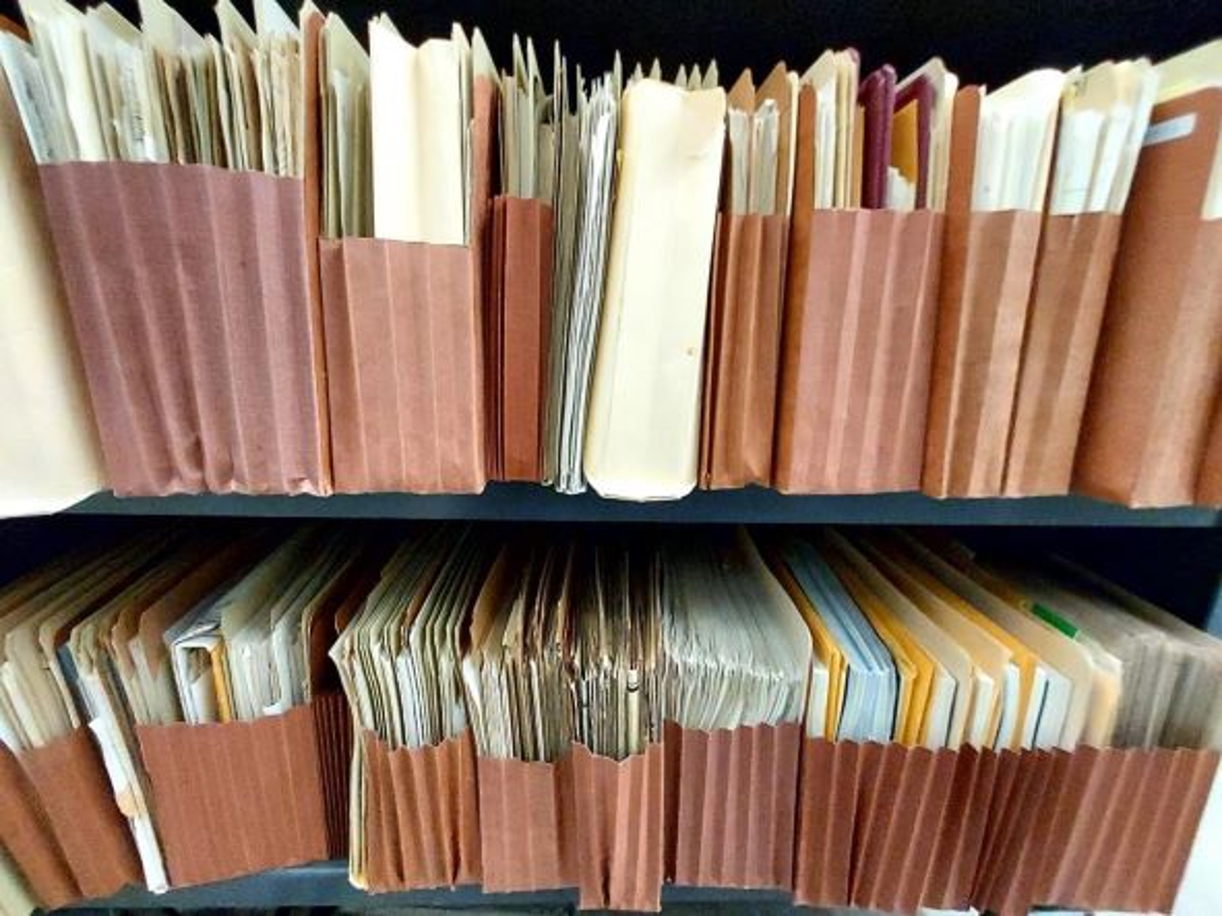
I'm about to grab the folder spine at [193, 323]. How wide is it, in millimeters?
134
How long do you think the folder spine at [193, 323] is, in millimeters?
199
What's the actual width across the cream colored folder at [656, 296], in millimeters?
58
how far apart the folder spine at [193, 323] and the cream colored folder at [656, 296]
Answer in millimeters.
266
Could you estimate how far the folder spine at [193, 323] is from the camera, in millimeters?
398
